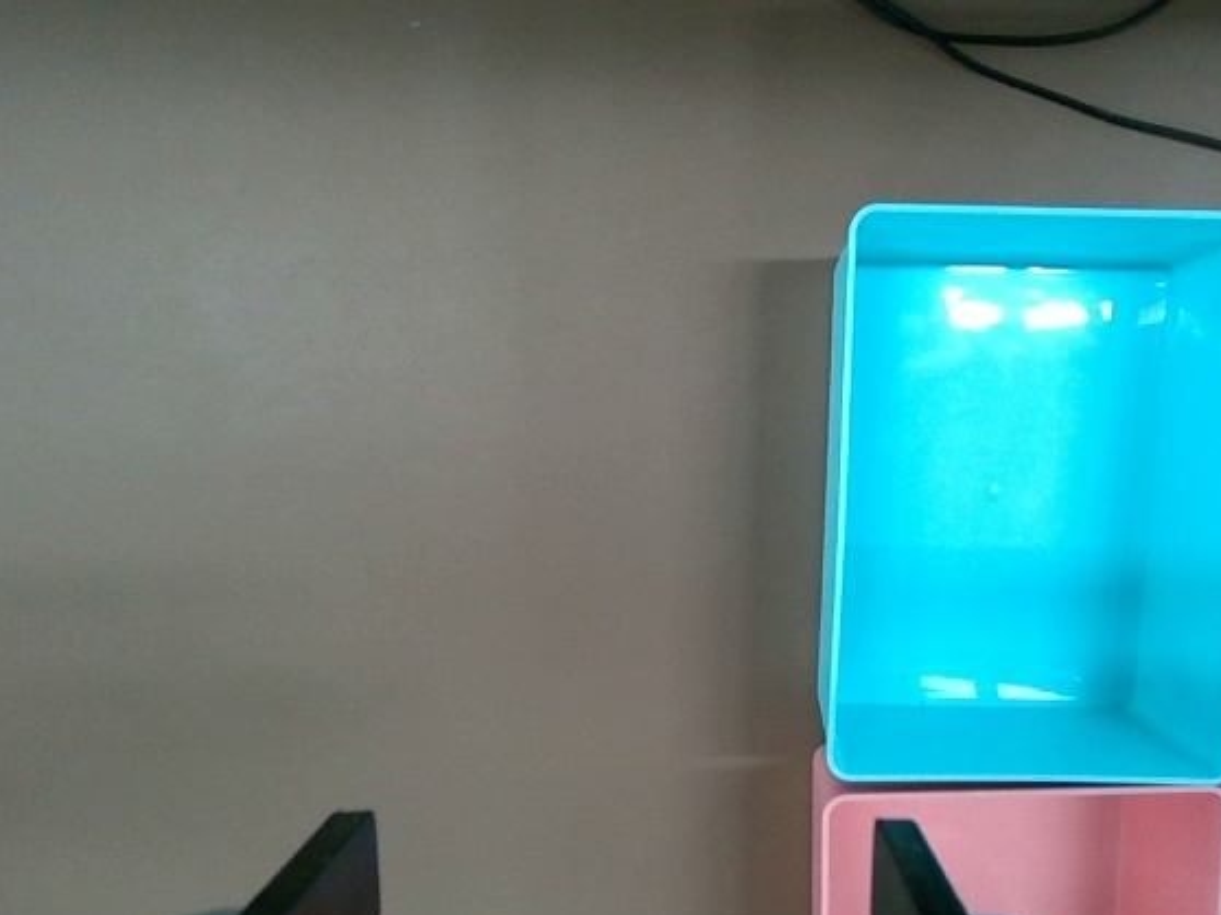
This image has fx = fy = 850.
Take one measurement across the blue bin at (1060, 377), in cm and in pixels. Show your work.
Real size ~ 31.7 cm
Edge pixels: (1047, 781), (1069, 208)
Apparent size = sqrt((1069 - 1047)**2 + (781 - 208)**2) = 573 px
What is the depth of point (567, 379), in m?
0.552
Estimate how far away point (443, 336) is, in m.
0.548
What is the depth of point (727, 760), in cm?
58.8
